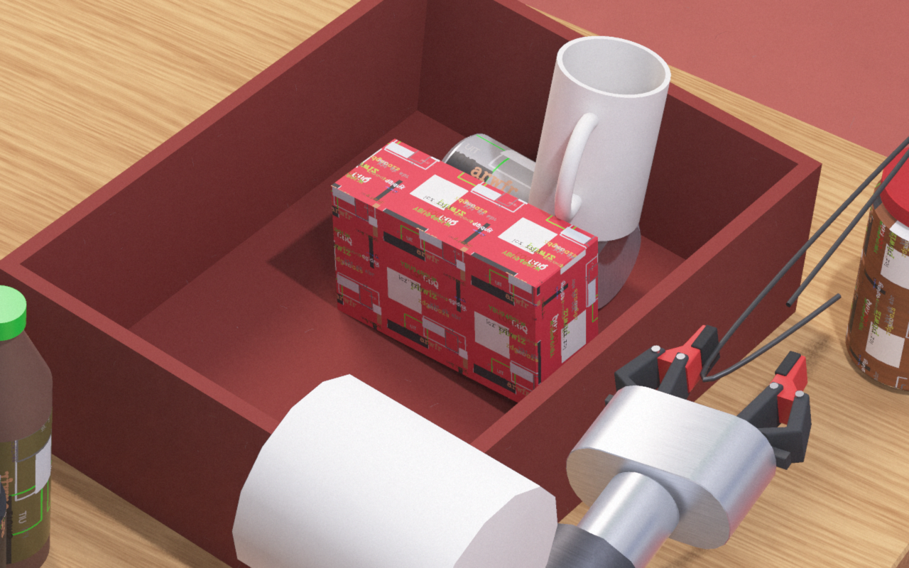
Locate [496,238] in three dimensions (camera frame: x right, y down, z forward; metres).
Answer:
(0.024, -0.027, 2.375)

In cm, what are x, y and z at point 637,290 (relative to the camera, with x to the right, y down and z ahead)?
(11.3, 0.4, 251.2)

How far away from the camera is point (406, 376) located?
7.998ft

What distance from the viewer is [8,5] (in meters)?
2.677

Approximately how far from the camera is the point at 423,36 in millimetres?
2584

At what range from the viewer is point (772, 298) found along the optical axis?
2470 mm

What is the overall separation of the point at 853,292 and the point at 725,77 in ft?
4.064

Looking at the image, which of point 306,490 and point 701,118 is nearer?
point 306,490

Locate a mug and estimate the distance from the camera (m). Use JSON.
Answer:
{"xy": [600, 135], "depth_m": 2.384}

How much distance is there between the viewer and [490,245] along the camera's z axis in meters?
2.370

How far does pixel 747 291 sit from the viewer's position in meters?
2.431

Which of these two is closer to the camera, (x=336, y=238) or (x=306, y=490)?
(x=306, y=490)

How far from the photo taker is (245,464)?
225.4 cm

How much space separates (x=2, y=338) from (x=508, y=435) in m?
0.283

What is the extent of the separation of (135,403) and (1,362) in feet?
0.390

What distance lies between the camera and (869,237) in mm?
2419

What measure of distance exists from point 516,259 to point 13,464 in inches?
12.84

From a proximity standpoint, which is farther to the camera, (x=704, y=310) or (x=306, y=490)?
(x=704, y=310)
